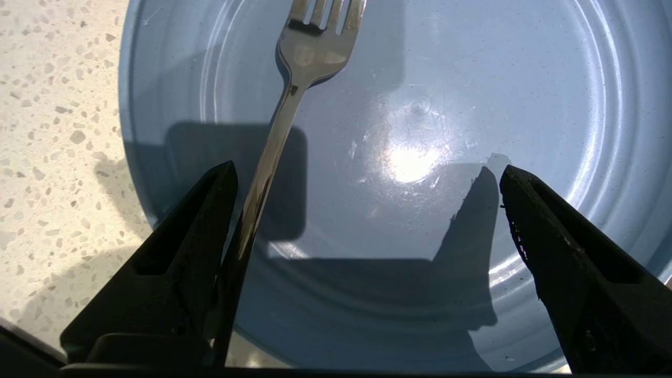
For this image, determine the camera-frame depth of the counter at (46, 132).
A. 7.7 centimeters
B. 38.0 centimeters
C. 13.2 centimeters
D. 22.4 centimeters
C
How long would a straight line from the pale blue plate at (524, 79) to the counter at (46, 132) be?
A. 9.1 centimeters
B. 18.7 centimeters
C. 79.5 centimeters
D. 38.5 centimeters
B
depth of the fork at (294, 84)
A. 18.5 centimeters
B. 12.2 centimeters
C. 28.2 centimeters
B
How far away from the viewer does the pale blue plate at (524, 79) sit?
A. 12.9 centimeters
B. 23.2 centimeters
A
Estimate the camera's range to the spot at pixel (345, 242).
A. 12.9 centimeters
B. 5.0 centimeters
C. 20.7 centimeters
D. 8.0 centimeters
A
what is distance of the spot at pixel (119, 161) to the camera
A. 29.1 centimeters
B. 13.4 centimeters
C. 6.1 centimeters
B
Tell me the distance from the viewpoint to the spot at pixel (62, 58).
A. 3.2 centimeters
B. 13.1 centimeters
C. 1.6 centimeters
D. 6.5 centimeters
B
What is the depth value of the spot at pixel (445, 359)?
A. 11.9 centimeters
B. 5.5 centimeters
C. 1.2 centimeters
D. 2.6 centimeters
A
